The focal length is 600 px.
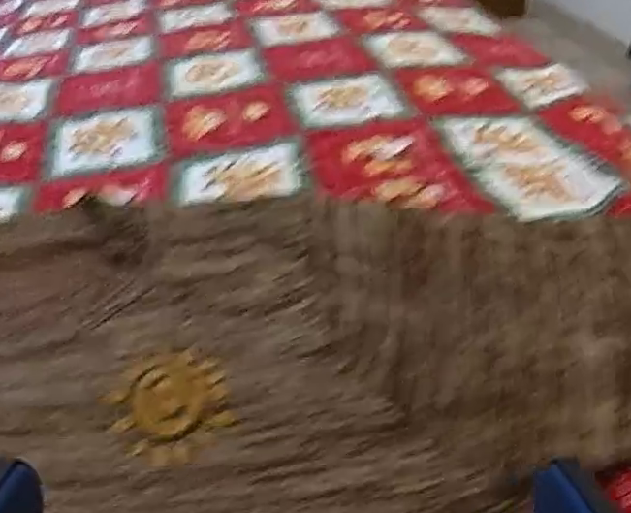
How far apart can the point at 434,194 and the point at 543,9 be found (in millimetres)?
2538

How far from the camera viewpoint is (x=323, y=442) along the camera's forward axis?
0.202 metres

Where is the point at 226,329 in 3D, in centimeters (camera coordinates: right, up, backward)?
(-3.7, -3.0, -24.6)

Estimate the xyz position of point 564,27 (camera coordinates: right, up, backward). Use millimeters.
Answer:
(1080, 994, -2264)

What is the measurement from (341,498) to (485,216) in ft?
0.535

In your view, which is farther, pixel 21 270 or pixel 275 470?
pixel 21 270

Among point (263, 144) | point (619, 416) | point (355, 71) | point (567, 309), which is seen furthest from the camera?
point (355, 71)

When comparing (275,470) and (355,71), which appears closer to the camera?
(275,470)

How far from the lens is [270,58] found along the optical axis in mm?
497

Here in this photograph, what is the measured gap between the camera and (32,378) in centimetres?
21.8

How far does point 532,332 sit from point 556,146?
0.650 feet

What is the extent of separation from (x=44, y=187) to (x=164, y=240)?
118mm

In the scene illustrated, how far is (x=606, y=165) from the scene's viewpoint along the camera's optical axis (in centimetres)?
35.8

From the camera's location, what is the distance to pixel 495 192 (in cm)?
33.4

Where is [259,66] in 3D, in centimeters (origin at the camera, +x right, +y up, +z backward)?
(-4.7, 16.2, -48.6)

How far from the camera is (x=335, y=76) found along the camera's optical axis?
0.469 metres

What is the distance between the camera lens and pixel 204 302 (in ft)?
0.848

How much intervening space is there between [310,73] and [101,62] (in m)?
0.199

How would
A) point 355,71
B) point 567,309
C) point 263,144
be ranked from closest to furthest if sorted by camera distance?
point 567,309 < point 263,144 < point 355,71

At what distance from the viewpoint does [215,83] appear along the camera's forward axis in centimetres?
45.9

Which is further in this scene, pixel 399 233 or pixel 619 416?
pixel 399 233

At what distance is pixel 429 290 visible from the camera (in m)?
0.253

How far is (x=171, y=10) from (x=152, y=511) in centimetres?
59.2
